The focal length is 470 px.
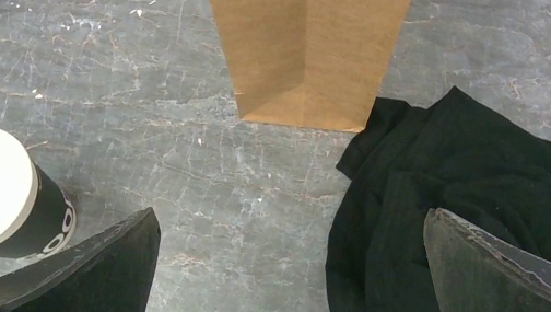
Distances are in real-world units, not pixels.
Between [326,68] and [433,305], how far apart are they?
0.185m

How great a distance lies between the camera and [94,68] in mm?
471

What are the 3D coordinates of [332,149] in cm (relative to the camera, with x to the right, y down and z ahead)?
(5.4, -0.6, 43.9)

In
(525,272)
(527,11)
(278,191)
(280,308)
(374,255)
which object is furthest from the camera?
(527,11)

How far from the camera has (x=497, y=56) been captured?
1.558 ft

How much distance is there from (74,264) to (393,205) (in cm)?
31.1

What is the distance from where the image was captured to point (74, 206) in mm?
421

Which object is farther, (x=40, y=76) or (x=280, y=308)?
(x=40, y=76)

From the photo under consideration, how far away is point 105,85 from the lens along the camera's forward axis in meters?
0.463

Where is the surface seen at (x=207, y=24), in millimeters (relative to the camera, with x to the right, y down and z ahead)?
(-69, -134, 488)

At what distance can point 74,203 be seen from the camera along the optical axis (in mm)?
422

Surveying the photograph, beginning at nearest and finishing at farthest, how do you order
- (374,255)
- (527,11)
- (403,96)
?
(374,255), (403,96), (527,11)

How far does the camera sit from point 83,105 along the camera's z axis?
45.7 centimetres

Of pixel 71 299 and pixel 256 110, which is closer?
pixel 71 299

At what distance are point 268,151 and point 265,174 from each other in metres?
0.023

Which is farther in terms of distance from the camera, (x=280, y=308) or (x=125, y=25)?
(x=125, y=25)

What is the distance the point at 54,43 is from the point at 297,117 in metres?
0.258

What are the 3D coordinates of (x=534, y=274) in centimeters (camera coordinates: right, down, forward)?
(5.0, 2.3, 8.8)

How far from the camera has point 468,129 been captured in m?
0.401

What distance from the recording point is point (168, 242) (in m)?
0.409

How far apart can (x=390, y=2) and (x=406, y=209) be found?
167 mm

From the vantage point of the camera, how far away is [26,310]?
78mm
